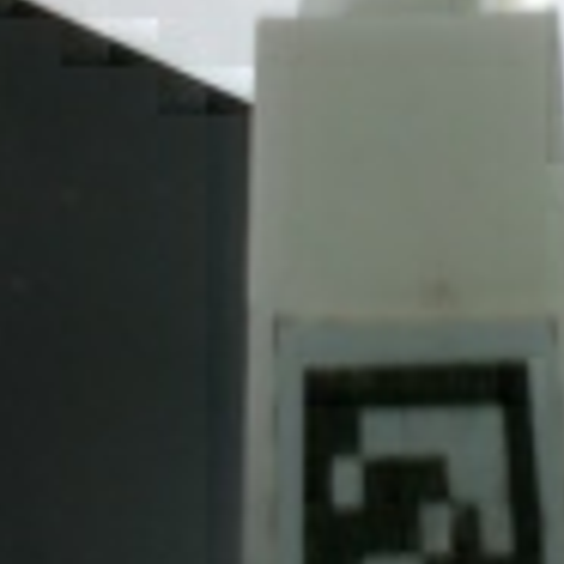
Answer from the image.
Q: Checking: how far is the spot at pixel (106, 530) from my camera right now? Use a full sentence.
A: Seen from the camera, the spot at pixel (106, 530) lies at a depth of 30.9 cm.
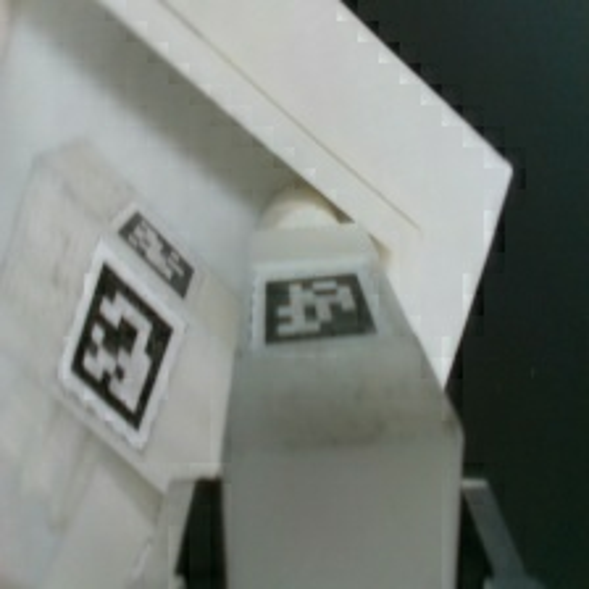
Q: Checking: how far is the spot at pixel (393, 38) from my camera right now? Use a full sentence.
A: Seen from the camera, the spot at pixel (393, 38) lies at a depth of 13.7 cm.
